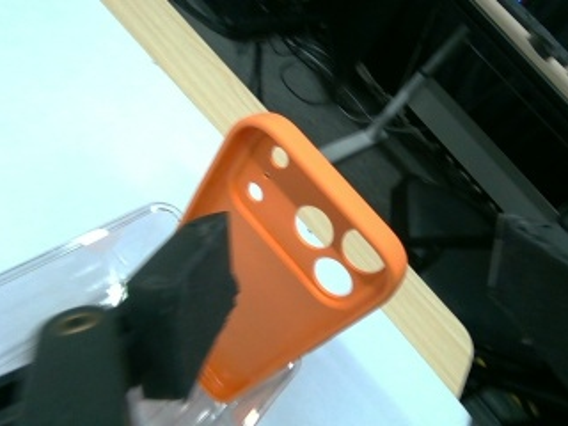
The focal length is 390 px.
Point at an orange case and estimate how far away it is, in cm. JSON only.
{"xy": [270, 176], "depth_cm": 13.5}
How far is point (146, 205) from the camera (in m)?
0.253
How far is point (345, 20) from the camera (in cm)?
167.3
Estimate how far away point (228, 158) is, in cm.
13.2
